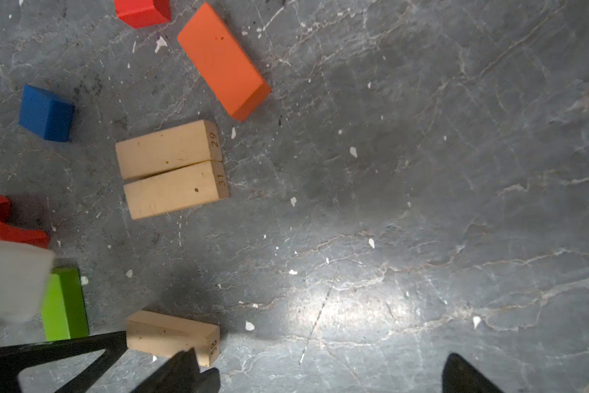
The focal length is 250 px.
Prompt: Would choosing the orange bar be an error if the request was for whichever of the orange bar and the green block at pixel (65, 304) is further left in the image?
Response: yes

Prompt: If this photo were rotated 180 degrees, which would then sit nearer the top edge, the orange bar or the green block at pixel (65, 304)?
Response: the green block

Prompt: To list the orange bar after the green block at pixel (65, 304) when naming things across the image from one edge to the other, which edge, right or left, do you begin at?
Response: left

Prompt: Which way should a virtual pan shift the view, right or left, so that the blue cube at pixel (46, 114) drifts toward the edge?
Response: right

